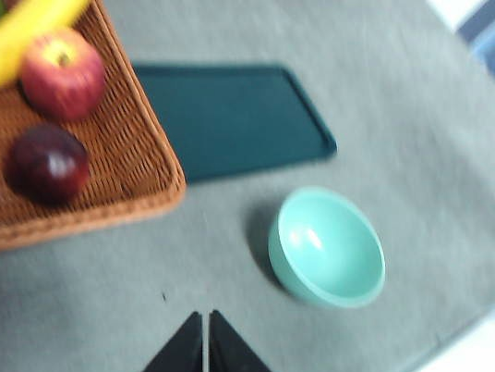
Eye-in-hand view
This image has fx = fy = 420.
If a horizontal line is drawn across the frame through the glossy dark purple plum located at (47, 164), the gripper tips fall below it.
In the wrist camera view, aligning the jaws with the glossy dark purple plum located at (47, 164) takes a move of 5 inches left and 0 inches up.
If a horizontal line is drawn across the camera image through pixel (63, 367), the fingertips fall above it.
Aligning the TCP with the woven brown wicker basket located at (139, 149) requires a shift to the left.
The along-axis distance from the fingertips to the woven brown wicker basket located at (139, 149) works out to 11 inches.
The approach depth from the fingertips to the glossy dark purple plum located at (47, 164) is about 8 inches.
